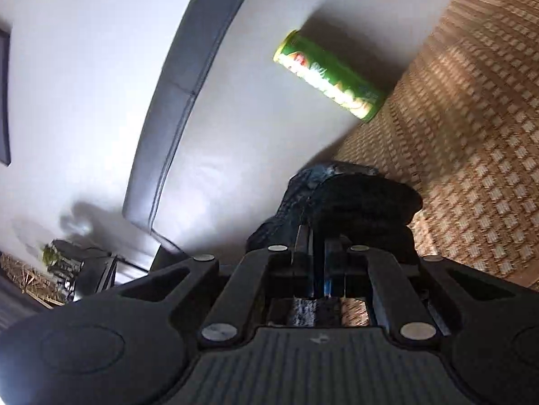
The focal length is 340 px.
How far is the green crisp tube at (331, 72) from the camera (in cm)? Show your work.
Real size ~ 6.5 cm
Endpoints: (320, 90), (340, 61)
Apparent size = sqrt((340 - 320)**2 + (90 - 61)**2) = 35 px
Distance from the camera = focal length * real size / apparent size = 340 * 6.5 / 35 = 63.1 cm
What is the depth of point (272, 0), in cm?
58.5
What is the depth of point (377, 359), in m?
0.051
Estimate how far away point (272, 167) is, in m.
0.774
